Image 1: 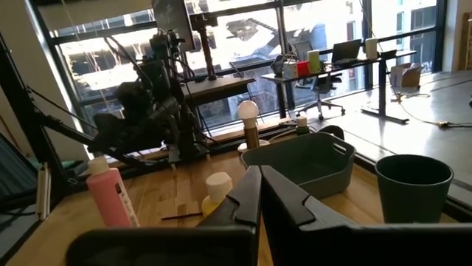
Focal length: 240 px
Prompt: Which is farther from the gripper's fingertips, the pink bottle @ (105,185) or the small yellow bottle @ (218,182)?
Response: the pink bottle

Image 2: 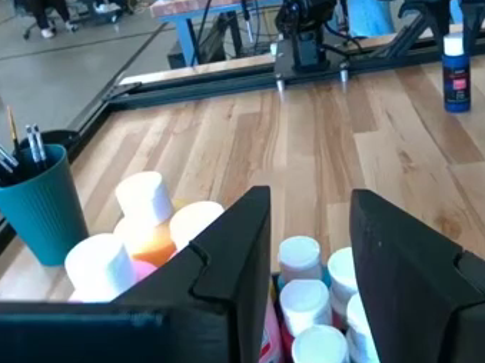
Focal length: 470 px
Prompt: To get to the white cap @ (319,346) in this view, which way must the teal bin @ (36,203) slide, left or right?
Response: right

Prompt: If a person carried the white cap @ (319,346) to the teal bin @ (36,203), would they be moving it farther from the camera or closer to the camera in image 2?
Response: farther

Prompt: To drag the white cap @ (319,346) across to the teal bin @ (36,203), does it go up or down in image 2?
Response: up

